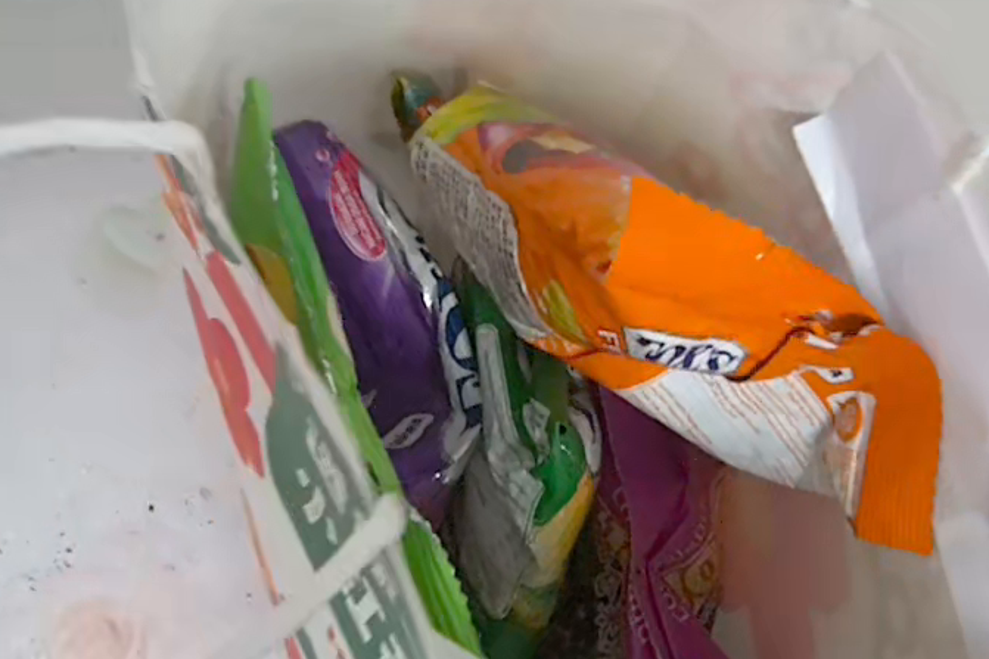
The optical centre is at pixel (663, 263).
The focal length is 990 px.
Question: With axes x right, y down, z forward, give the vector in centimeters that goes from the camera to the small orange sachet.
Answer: 0.2, 0.9, 20.3

